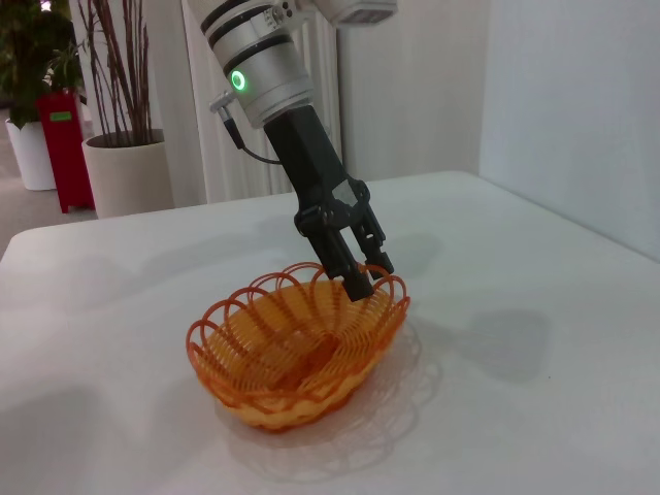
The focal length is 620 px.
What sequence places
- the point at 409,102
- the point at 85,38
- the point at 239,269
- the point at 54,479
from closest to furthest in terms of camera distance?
the point at 54,479 < the point at 239,269 < the point at 409,102 < the point at 85,38

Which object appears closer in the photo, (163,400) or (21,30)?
(163,400)

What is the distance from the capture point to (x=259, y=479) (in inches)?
13.06

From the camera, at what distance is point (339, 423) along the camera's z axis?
0.371 meters

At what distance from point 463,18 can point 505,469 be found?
0.917 meters

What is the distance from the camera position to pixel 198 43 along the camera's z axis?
65.07 inches

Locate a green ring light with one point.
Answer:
(239, 80)

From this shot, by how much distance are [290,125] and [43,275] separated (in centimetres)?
34.3

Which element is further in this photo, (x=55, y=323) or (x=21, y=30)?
(x=21, y=30)

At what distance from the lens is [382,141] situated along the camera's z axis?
1516 millimetres

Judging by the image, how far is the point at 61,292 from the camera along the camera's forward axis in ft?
1.839

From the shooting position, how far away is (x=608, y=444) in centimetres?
34.3

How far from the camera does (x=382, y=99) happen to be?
4.836 feet

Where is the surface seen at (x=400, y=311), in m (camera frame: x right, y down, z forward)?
(0.044, 0.042, 0.416)

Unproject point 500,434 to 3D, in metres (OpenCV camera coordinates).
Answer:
(0.093, 0.105, 0.355)

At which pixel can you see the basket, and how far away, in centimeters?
(298, 344), 43.6 centimeters

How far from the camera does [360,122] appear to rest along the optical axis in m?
1.636

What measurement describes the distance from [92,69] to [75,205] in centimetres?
67.2

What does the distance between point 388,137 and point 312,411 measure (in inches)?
46.45
